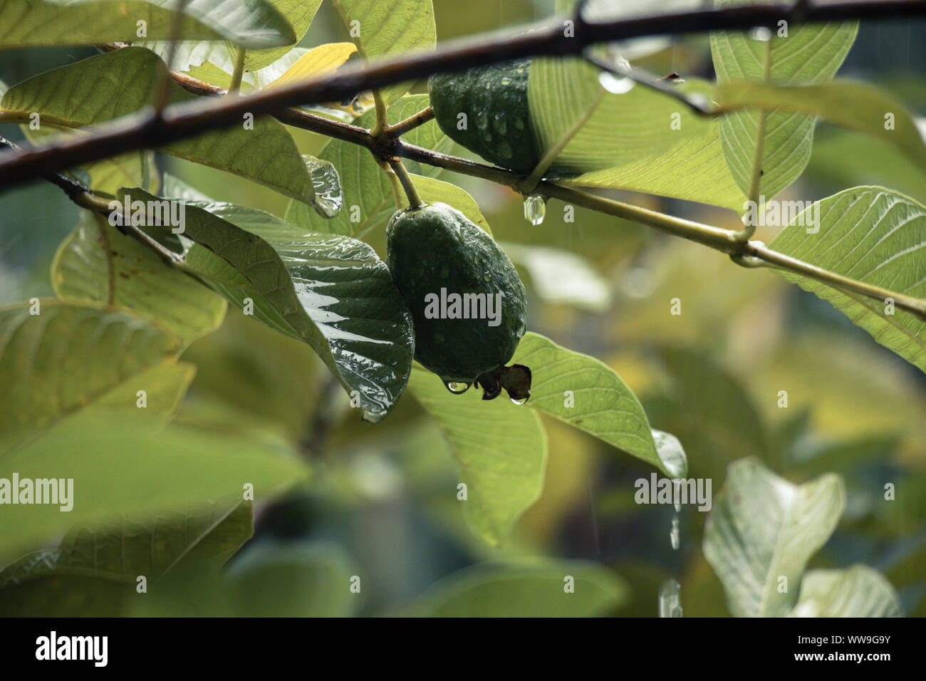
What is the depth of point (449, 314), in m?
0.482
